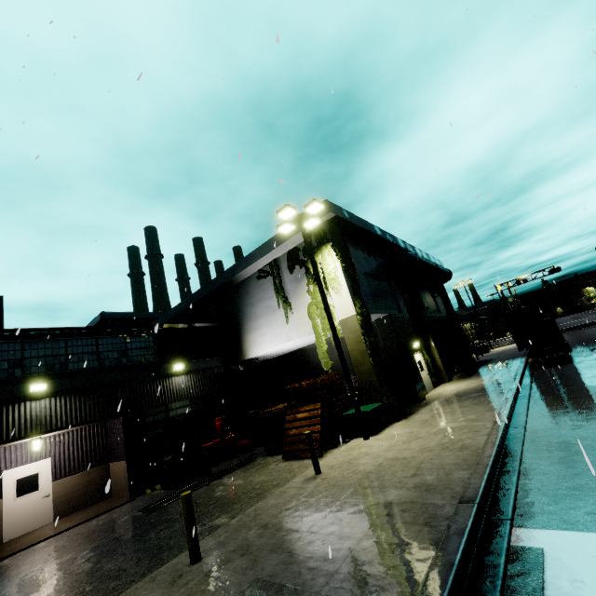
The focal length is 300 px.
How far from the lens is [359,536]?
501 centimetres

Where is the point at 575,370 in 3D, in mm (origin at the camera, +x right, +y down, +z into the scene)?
(13531, 3525, 14555)

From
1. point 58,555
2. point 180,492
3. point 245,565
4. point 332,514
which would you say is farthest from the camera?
point 180,492

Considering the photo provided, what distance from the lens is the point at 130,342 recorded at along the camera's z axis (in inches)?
604

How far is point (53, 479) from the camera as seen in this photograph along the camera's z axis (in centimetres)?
1276

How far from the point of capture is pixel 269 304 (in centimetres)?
1808

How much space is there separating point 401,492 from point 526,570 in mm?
2619

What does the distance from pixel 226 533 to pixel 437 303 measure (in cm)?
2638

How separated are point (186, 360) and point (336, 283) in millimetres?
9678

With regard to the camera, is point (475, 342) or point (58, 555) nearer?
point (58, 555)

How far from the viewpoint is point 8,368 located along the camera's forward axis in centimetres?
1165

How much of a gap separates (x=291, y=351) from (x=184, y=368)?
788 cm

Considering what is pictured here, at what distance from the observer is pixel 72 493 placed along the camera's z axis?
1302 cm

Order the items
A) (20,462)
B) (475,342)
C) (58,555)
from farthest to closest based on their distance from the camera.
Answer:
(475,342), (20,462), (58,555)

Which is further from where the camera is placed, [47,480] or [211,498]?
[47,480]

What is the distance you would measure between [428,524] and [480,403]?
28.9ft

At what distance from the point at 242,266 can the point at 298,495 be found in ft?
43.3

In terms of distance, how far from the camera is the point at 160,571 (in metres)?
5.71

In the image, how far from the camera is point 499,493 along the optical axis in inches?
218

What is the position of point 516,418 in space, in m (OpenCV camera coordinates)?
(6.97, 3.85, 9.51)

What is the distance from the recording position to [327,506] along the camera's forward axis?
21.4ft

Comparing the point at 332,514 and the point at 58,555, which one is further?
the point at 58,555

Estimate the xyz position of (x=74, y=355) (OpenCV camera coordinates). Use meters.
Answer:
(-10.04, 2.57, 13.36)
